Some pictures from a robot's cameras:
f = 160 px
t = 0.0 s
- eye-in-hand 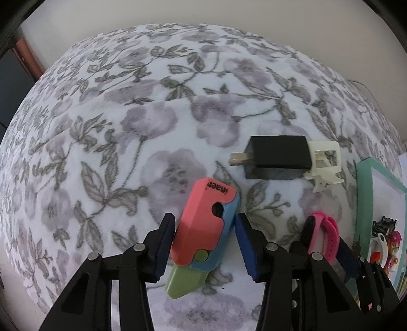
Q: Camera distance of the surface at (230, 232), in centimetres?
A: about 11.2 centimeters
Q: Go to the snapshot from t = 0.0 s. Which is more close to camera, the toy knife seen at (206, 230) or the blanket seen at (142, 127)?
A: the toy knife
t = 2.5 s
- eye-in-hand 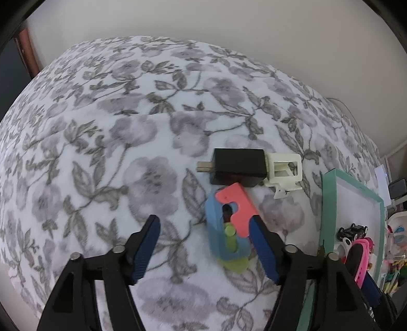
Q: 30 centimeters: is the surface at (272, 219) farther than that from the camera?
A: no
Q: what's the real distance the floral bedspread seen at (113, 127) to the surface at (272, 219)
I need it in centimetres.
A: about 23.3 centimeters
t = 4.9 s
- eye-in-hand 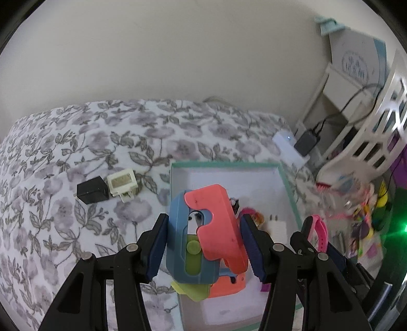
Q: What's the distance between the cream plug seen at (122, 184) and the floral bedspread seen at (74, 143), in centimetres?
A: about 22.2 centimeters
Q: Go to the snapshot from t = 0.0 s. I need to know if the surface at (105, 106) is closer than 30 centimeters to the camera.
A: yes
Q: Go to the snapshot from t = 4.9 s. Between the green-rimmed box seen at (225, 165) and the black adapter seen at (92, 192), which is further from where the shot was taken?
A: the green-rimmed box
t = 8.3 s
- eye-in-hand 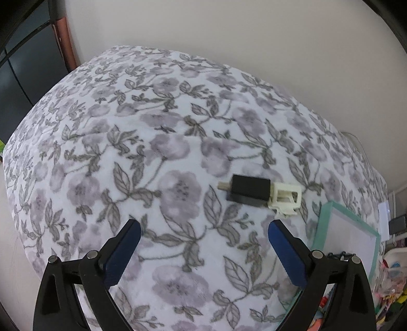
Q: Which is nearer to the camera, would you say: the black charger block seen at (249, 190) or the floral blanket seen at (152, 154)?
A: the black charger block
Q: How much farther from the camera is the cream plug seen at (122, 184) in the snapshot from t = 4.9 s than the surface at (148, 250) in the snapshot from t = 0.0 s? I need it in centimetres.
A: 17.7 centimeters
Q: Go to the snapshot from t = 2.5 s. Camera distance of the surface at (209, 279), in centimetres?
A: about 13.1 centimeters
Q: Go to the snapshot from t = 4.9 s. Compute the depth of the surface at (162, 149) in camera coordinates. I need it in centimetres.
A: about 33.4 centimeters
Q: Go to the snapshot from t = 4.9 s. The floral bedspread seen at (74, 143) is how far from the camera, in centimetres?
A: about 30.9 centimeters
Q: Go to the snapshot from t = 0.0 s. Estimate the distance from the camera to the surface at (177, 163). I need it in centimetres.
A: about 14.9 centimeters
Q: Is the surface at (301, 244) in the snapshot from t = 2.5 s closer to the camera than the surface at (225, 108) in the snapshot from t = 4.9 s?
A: yes
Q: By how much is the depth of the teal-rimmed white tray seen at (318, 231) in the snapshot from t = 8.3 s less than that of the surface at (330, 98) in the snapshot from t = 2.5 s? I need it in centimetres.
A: 13.5 centimeters
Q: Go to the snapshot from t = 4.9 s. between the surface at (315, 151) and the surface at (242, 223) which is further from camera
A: the surface at (315, 151)
